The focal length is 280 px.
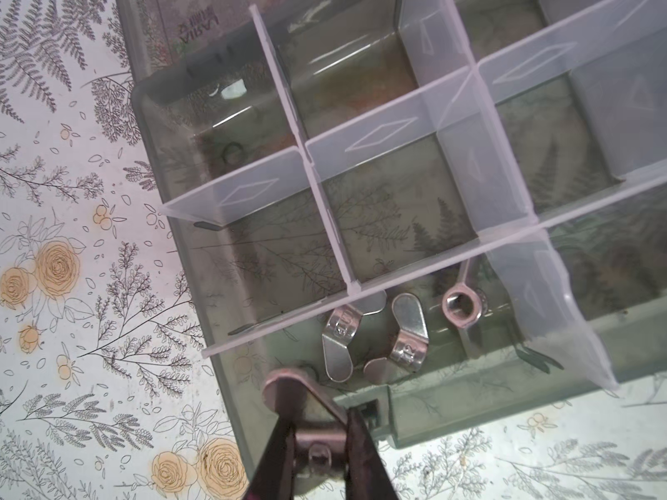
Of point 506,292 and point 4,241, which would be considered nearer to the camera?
point 506,292

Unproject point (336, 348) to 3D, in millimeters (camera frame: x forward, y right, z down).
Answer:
(156, 1, 52)

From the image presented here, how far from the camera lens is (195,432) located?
18.0 centimetres

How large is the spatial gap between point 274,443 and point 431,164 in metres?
0.152

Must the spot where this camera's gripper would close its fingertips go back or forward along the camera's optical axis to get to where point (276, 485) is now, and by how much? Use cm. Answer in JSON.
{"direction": "back", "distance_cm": 3.6}

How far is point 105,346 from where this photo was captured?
0.627ft

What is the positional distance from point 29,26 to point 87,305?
205 millimetres

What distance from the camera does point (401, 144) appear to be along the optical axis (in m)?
0.163

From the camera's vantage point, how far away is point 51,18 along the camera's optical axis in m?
0.207

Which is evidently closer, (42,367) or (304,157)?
(304,157)

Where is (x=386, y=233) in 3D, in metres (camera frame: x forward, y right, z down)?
(0.168, 0.031, -0.009)

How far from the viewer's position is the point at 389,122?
0.130 meters

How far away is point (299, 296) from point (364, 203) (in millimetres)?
67

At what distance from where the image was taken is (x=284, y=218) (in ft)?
0.580

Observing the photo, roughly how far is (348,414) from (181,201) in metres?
0.109

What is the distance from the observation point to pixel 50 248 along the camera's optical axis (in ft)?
0.656

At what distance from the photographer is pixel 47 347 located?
0.197 metres

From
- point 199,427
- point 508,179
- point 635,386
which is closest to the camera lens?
point 508,179

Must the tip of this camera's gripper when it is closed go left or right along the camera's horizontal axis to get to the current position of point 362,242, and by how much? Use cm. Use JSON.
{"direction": "right", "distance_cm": 2.0}

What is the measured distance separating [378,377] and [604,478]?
12.7 cm

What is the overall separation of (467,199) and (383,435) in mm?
120

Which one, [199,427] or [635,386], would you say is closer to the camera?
[635,386]

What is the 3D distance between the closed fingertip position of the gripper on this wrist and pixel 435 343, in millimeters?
92

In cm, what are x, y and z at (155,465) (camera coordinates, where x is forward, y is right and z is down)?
(18.3, -12.1, 13.7)

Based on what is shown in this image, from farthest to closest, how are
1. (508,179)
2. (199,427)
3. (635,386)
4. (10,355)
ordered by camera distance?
(10,355), (199,427), (635,386), (508,179)

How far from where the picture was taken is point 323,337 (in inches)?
6.19

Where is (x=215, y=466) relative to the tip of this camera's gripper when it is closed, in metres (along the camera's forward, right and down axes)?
(0.083, -0.074, 0.080)
